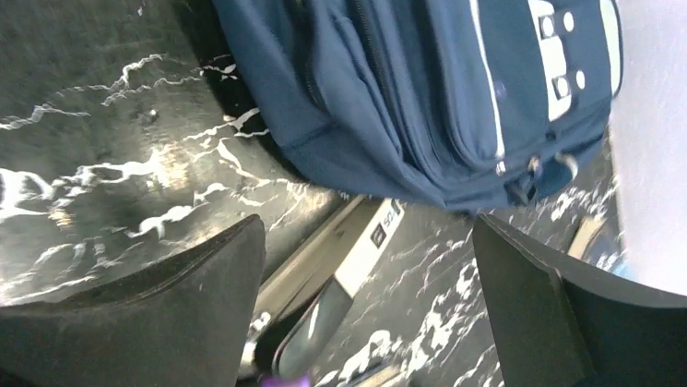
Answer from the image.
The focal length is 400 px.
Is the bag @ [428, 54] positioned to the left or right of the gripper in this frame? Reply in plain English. I'd say right.
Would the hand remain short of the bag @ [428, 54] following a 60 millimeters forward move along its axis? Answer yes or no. Yes
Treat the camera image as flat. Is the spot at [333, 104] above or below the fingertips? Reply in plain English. In the camera image, the spot at [333, 104] is above the fingertips.
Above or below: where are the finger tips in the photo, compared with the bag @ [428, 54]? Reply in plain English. In the photo, the finger tips are below the bag @ [428, 54].
